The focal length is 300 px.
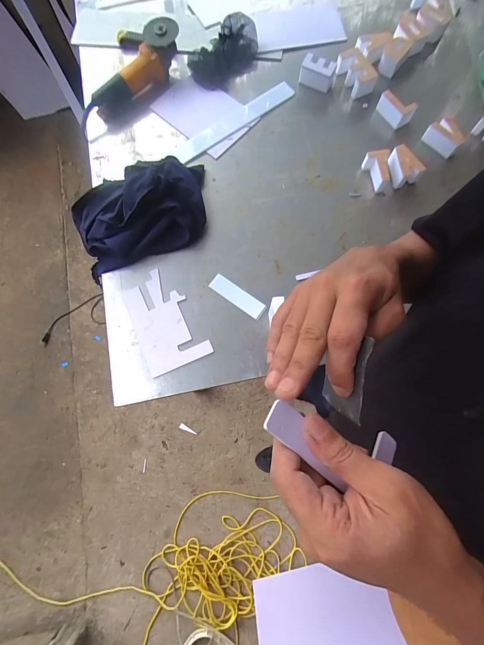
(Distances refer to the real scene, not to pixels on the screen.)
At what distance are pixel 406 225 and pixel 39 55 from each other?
2260mm

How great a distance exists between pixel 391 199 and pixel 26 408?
1.69 metres

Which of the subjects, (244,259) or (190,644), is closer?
(244,259)

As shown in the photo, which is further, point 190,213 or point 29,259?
point 29,259

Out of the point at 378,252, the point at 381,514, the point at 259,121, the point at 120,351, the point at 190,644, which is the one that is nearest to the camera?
the point at 381,514

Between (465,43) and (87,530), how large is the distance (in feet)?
7.21

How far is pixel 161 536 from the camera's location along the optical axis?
126.0cm

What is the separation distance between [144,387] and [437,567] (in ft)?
1.84

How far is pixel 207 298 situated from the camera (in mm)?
677

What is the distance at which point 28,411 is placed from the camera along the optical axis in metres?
1.39

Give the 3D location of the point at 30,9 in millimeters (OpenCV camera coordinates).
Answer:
(-1095, -1619, 1532)

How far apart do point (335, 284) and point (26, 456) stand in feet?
5.53

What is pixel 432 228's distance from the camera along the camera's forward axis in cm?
34.4

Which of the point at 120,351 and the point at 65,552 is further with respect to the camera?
the point at 65,552

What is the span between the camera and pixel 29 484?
1338mm

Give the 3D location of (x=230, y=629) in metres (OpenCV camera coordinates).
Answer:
(-0.044, 1.214, 1.168)

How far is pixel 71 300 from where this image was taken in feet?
5.07

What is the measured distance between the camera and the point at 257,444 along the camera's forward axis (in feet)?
4.41

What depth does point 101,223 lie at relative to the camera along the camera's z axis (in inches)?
26.22

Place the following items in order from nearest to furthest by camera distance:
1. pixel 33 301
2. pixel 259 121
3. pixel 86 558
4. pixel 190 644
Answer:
pixel 259 121 < pixel 190 644 < pixel 86 558 < pixel 33 301

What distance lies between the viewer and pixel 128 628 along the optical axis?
47.46 inches

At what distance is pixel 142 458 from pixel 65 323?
78.3 centimetres

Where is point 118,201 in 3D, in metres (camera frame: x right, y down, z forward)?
(-0.281, -0.274, 0.671)
